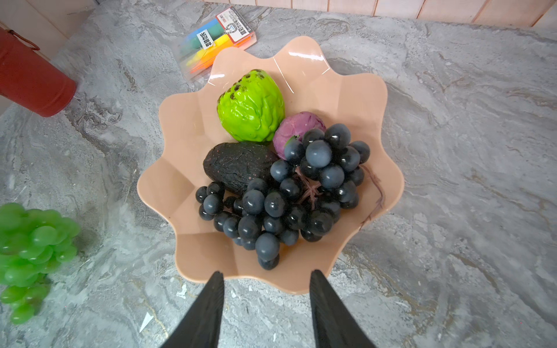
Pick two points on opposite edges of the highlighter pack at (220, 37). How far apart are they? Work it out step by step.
True size: about 13.5 cm
Edges: (178, 63), (246, 22)
Size in pixels = sqrt((246 - 178)^2 + (63 - 22)^2) = 79 px
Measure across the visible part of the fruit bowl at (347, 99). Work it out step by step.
True size: about 23.9 cm
Edges: (175, 246), (378, 77)
Size in pixels = sqrt((378 - 175)^2 + (246 - 77)^2) = 264 px
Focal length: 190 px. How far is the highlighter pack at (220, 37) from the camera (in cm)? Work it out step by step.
Distance from the camera = focal length * true size / size in pixels = 190 * 13.5 / 79 = 32.5 cm
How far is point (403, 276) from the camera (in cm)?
18.3
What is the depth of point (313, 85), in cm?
23.1
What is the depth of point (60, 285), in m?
0.254
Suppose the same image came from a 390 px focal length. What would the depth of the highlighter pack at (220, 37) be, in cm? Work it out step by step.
Distance from the camera = focal length * true size / size in pixels = 390 * 13.5 / 79 = 66.6 cm
